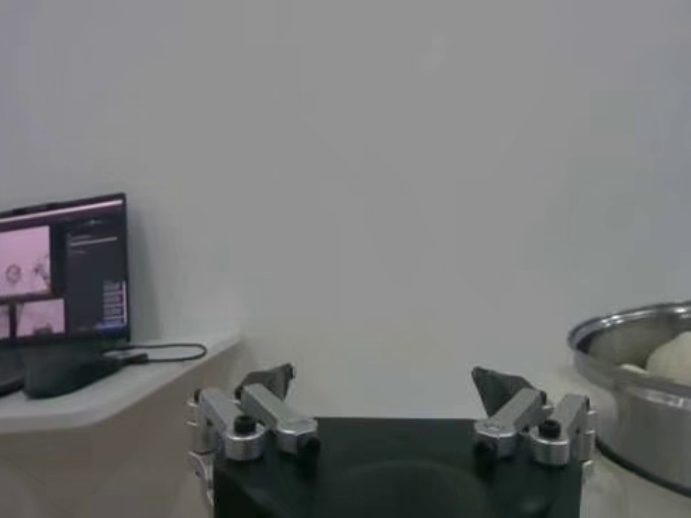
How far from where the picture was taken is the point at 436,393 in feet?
2.376

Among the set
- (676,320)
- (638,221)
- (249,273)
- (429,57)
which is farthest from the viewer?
(249,273)

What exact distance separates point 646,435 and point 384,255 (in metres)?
0.480

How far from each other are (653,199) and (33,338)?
40.58 inches

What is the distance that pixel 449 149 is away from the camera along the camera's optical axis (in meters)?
0.710

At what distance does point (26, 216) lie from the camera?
864 millimetres

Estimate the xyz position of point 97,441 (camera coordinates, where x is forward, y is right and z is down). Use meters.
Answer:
(0.876, -0.461, 0.339)

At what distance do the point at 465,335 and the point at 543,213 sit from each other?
0.220 m

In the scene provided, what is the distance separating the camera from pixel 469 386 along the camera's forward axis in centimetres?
71.1

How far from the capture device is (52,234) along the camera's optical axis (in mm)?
845

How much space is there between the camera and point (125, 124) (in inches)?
33.71

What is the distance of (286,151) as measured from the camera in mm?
777

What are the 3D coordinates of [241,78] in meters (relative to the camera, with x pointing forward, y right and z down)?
(0.798, -0.177, -0.308)

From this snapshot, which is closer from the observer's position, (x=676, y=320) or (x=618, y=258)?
(x=676, y=320)

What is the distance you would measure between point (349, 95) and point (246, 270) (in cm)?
33.7

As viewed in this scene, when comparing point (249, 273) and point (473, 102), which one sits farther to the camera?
point (249, 273)

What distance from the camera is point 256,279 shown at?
794mm

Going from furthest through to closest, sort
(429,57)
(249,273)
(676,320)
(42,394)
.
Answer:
(249,273), (429,57), (42,394), (676,320)

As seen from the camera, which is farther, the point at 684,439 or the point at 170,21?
the point at 170,21

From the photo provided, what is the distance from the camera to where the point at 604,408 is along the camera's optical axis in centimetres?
33.0

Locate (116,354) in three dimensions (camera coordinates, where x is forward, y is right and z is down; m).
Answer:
(0.667, -0.324, 0.134)

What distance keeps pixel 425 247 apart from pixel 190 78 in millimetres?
506

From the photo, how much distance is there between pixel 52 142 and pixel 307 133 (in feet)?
1.675
